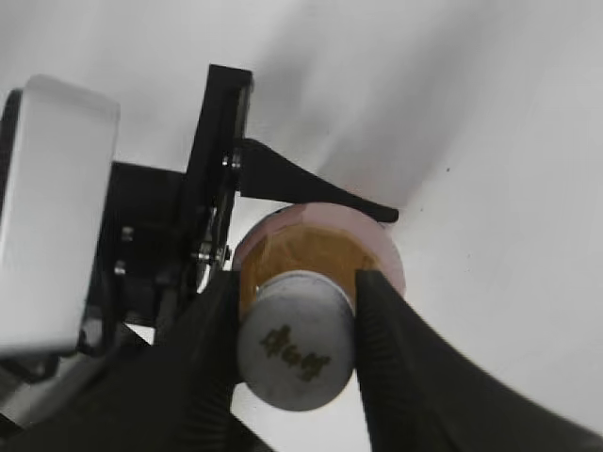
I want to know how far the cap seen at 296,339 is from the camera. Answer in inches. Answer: 4.0 inches
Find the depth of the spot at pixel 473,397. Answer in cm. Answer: 6.7 centimetres
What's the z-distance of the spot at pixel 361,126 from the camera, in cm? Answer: 31.8 centimetres
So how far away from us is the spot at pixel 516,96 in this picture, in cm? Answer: 30.3 centimetres
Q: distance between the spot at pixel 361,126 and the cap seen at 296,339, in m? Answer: 0.235 metres
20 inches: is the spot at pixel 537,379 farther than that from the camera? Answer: nope
